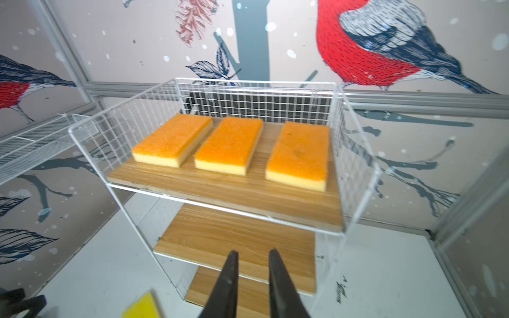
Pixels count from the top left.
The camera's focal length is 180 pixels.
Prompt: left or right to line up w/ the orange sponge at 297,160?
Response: right

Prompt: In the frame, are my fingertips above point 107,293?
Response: yes

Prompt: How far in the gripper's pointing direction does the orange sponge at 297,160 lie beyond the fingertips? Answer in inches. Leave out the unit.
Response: 5.0

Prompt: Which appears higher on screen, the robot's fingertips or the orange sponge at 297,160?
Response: the orange sponge at 297,160

